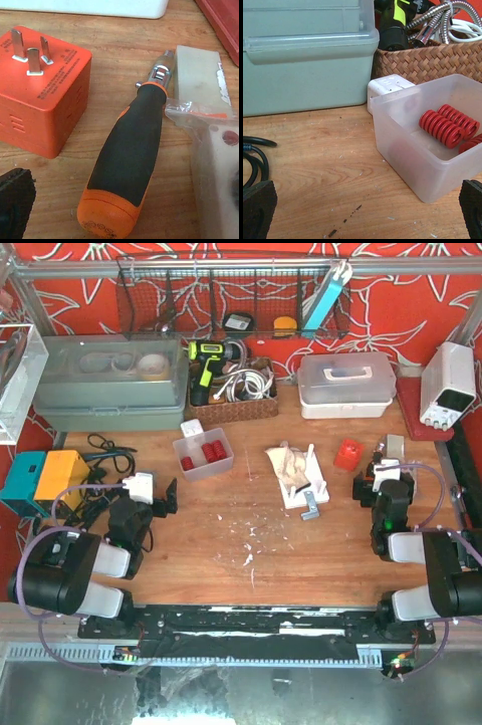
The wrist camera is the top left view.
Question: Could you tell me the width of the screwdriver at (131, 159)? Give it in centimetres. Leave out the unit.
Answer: 3.5

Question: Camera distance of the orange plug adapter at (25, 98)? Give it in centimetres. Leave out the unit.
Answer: 13.7

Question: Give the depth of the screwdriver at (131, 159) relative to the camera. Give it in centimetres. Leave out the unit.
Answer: 14.6

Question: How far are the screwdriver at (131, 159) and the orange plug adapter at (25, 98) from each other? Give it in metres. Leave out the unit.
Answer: 0.069

